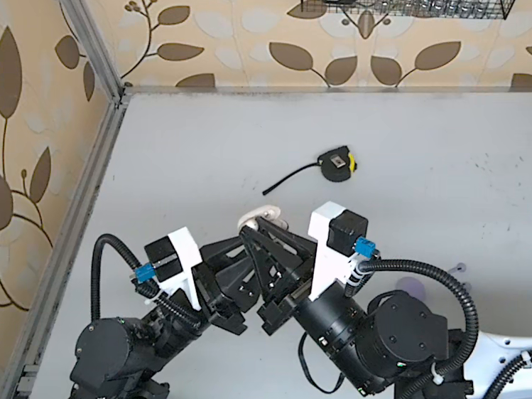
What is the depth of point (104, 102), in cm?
126.0
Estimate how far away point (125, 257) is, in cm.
52.7
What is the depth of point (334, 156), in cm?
106.9
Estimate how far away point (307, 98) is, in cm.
121.7
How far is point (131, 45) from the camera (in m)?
1.166
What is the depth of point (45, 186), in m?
0.997
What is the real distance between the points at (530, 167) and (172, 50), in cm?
82.7
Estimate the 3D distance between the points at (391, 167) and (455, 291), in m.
0.687
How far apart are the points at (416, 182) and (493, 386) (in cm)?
61.3
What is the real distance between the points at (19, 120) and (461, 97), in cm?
90.1
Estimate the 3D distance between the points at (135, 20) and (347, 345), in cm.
87.9
